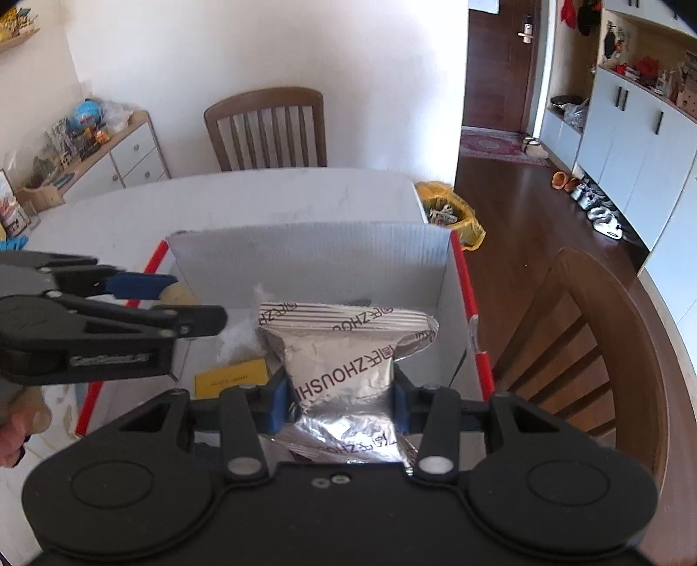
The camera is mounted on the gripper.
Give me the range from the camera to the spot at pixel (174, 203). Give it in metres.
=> 0.434 m
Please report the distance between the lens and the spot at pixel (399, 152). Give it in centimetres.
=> 90.5 cm
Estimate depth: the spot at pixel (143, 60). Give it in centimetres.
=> 63.5 cm
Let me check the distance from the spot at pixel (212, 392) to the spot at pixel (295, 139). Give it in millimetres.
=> 833 mm
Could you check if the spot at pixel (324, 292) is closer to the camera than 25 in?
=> yes
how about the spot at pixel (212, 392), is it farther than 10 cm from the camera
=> yes
